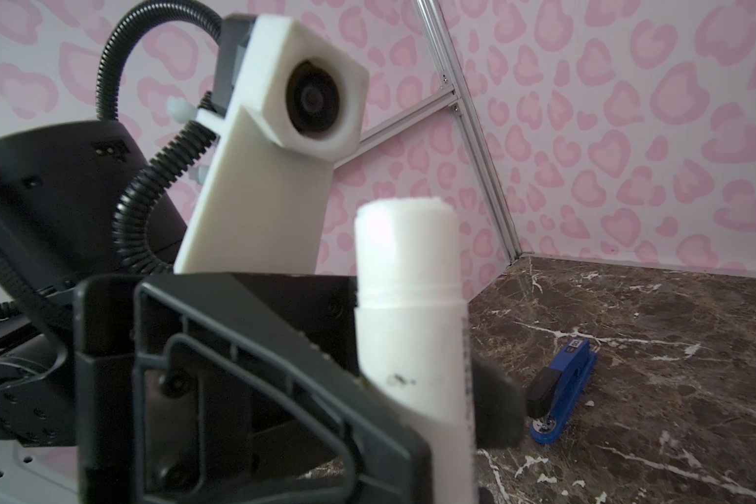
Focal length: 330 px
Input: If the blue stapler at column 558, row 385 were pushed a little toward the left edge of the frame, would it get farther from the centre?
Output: No.
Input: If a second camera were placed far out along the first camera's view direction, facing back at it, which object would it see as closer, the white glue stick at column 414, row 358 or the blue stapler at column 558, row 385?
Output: The blue stapler.
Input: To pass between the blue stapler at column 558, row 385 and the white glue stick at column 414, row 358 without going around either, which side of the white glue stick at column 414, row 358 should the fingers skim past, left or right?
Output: Right.
